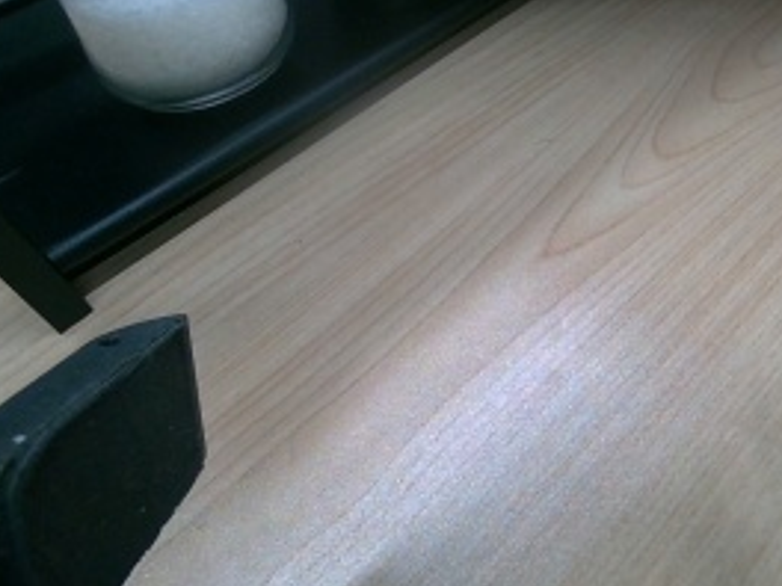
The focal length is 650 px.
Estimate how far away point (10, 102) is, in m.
0.229
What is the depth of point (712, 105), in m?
0.182
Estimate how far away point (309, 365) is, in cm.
14.7
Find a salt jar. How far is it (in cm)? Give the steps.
Location: (176, 10)
Endpoints: (75, 29), (288, 29)
Size in the image = 288 − 75 = 213 px
True size ≈ 6.2 cm
Distance = focal length × true size ÷ size in the image = 650 × 6.2 ÷ 213 = 18.9 cm
